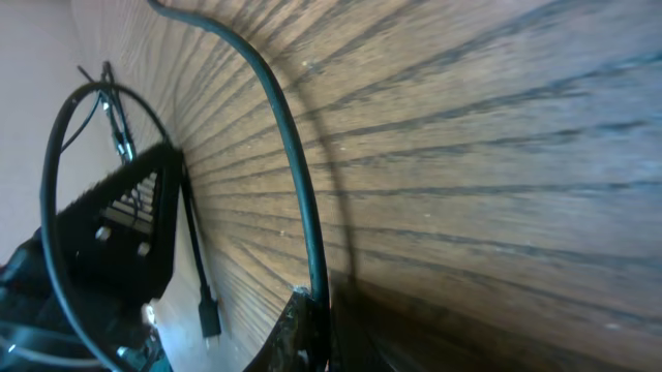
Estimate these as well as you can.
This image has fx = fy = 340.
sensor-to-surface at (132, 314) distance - 16.7 centimeters
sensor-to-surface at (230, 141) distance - 14.2 centimeters
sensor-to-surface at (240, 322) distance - 19.3 centimeters
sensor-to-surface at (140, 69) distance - 26.6 centimeters
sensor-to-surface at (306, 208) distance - 8.9 centimeters
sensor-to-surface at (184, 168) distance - 21.9 centimeters
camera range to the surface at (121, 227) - 17.8 centimeters
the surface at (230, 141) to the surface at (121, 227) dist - 8.8 centimeters
